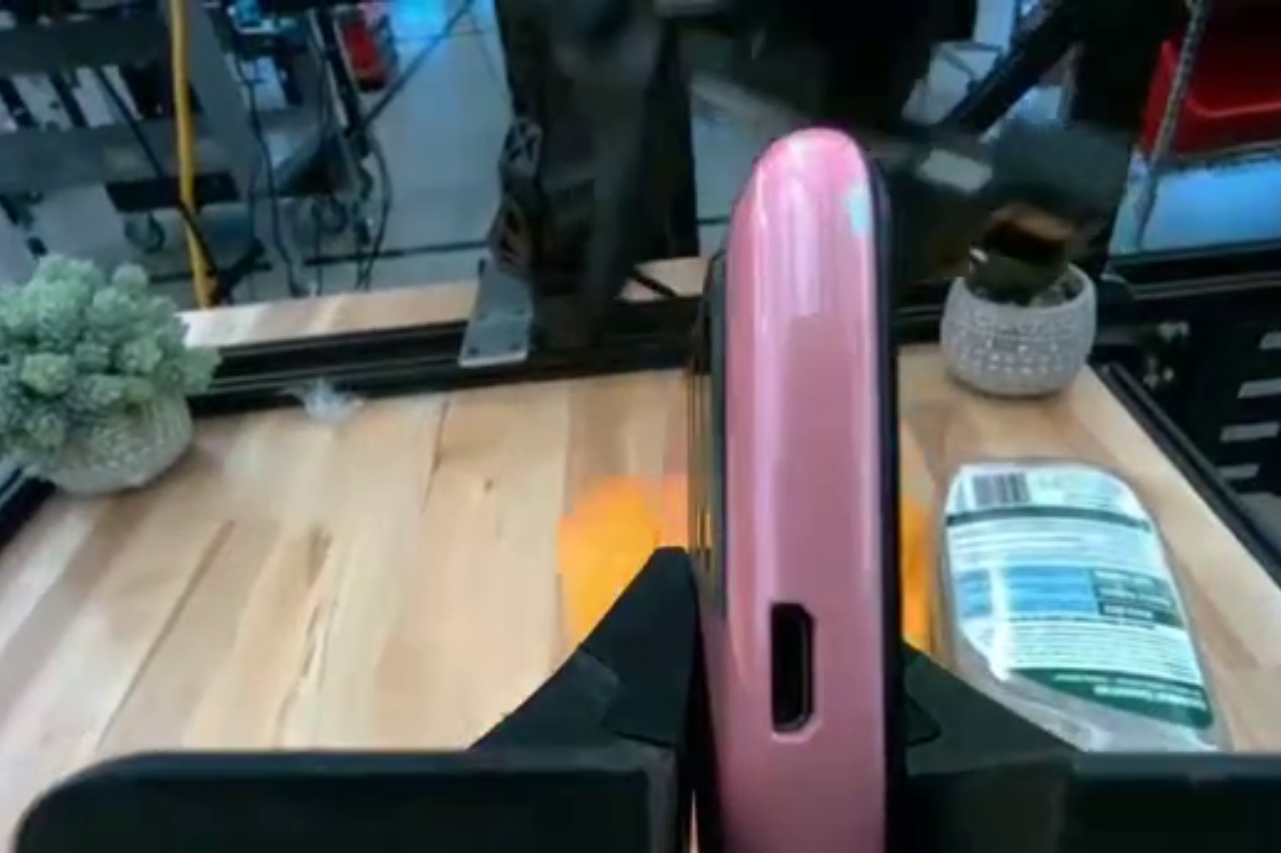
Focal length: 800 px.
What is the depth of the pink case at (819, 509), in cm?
6.7
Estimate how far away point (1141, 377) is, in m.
0.595
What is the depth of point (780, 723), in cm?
6.3
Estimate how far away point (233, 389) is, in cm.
59.6
